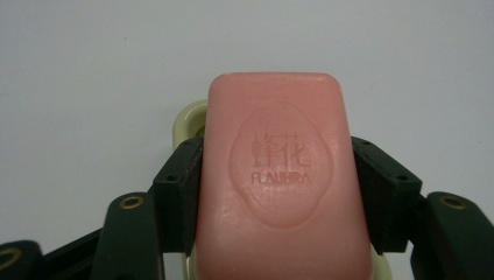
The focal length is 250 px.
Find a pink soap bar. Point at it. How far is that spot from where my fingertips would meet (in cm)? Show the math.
Where the fingertips would meet: pixel (268, 156), depth ≈ 11.4 cm
Pink soap bar: pixel (282, 229), depth ≈ 7.2 cm
Forward = object depth - fingertip depth = 7.2 - 11.4 = -4.2 cm
Right of the fingertips ≈ 0.1 cm
Down from the fingertips ≈ 1.8 cm
Total distance = sqrt(forward^2 + right^2 + down^2) = sqrt((-4.2)^2 + 0.1^2 + 1.8^2) = 4.6 cm
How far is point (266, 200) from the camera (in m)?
0.075
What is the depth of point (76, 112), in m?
0.178
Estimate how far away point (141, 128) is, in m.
0.172
